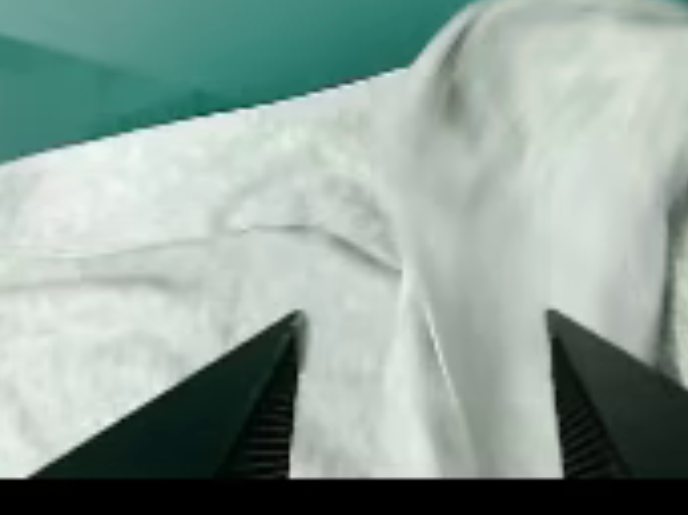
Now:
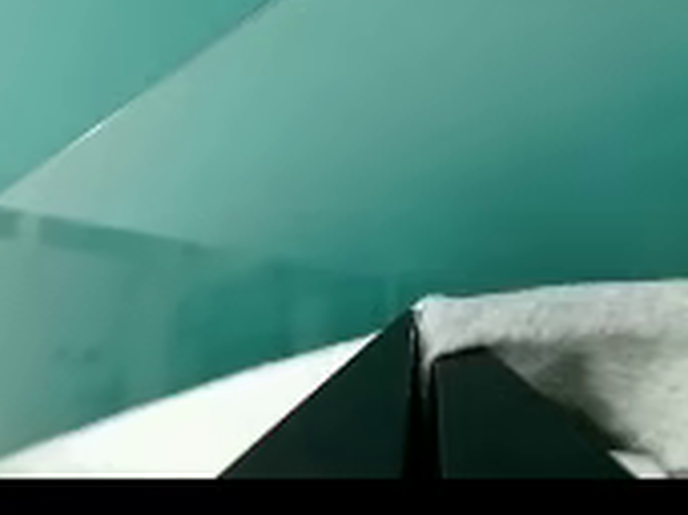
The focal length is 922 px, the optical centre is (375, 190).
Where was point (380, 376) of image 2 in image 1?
on the gripper
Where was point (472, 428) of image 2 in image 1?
on the gripper
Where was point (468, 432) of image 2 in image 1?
on the gripper
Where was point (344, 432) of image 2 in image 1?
on the gripper
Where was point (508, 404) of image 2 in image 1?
on the gripper
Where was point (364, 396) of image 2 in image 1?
on the gripper
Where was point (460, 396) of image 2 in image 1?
on the gripper
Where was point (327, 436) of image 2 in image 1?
on the gripper
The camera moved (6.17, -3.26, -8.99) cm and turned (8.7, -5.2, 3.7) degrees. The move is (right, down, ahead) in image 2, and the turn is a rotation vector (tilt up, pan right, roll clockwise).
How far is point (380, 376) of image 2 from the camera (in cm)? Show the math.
Same point in image 1: it moves with the camera, so can't triangulate
Depth by eye: about 16.1 cm
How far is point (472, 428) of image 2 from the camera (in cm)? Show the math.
Same point in image 1: it moves with the camera, so can't triangulate
Depth by eye: about 14.0 cm
